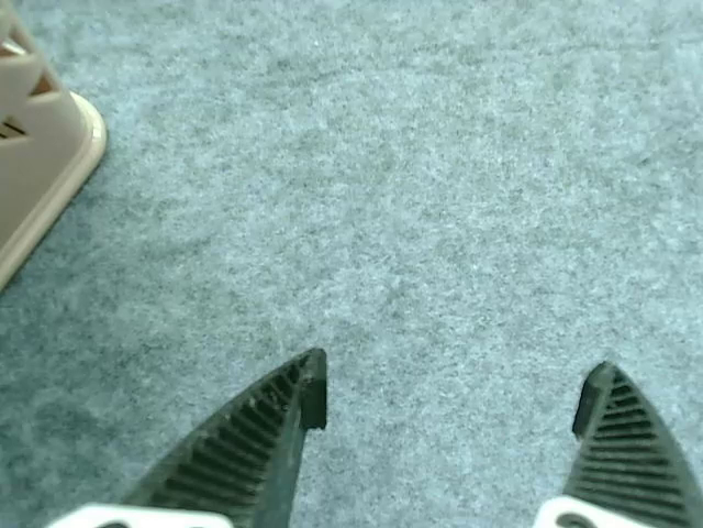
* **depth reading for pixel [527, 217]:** 183 mm
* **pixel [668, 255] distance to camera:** 183 mm
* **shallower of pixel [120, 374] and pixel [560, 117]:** pixel [120, 374]
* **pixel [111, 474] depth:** 145 mm
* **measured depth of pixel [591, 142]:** 195 mm
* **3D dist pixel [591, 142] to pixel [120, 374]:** 188 mm
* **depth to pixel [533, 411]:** 162 mm
